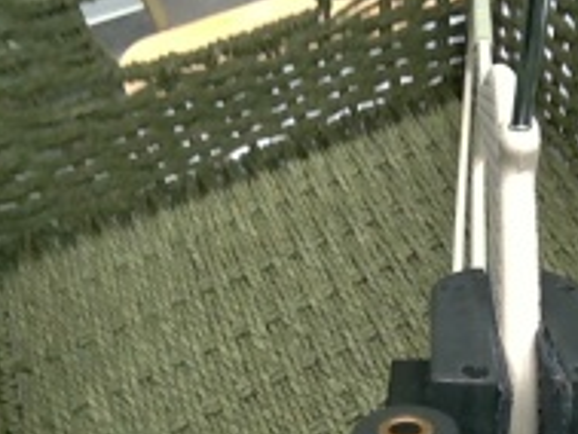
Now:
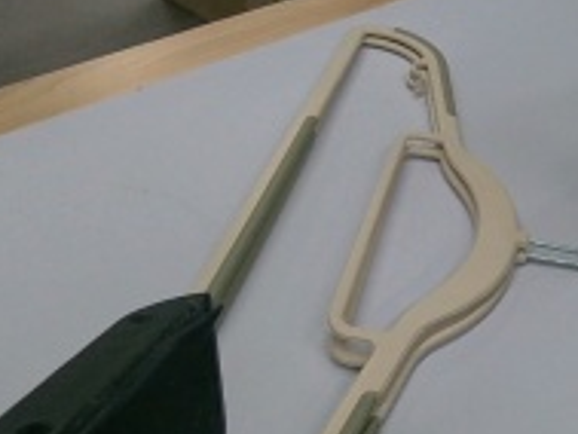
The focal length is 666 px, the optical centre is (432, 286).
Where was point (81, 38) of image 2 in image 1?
out of view
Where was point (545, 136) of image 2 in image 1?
out of view
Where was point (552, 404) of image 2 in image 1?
out of view
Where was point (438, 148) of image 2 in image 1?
out of view
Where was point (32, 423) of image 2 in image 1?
on the gripper
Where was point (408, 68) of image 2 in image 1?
out of view
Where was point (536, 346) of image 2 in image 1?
out of view
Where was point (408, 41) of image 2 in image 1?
out of view
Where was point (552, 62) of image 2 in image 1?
out of view
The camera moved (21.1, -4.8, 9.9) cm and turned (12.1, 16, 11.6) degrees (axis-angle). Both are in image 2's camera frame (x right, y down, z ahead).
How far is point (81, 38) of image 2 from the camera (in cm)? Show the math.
Same point in image 1: out of view, so can't triangulate
Depth ~ 173.4 cm
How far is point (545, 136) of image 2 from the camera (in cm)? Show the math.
Same point in image 1: out of view, so can't triangulate
Depth ~ 38.7 cm
